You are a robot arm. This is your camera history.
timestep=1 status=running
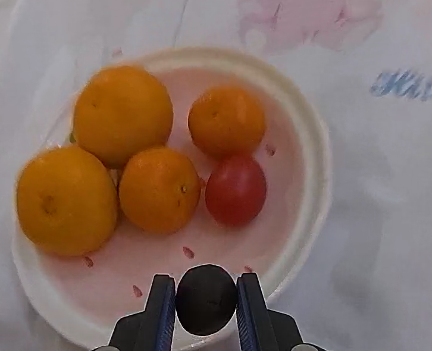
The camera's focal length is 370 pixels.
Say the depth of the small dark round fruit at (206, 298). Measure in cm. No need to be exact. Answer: 11 cm.
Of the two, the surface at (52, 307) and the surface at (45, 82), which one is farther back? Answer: The surface at (45, 82).
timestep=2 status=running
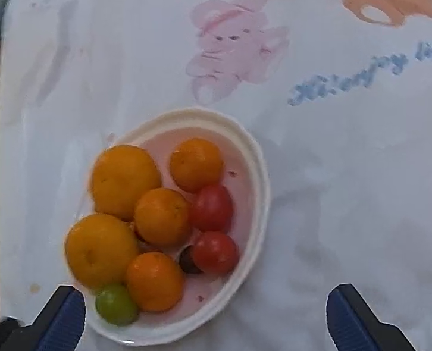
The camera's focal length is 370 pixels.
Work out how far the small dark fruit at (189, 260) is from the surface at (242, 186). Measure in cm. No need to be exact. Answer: 7 cm.
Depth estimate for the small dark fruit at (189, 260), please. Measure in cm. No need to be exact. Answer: 25 cm.
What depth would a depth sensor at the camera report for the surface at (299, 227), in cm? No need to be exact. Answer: 23 cm.
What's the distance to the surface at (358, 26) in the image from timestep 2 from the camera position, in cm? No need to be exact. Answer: 27 cm.
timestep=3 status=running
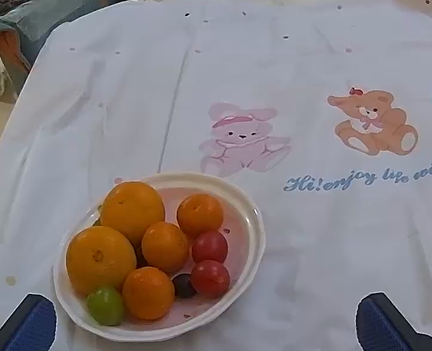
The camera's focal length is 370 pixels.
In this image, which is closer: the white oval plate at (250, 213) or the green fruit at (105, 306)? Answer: The green fruit.
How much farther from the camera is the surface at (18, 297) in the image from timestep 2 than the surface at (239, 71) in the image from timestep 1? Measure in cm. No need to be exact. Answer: 9 cm.
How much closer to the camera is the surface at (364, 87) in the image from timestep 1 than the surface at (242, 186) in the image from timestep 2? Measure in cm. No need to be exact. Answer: 7 cm.
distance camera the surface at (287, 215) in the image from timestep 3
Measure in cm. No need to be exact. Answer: 34 cm.
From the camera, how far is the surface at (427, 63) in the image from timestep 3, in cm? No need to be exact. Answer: 50 cm.
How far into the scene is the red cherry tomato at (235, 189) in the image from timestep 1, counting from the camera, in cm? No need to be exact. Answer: 18 cm.
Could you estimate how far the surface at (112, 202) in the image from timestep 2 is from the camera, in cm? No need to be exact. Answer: 28 cm.
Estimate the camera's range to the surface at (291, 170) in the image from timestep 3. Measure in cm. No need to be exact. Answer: 38 cm.
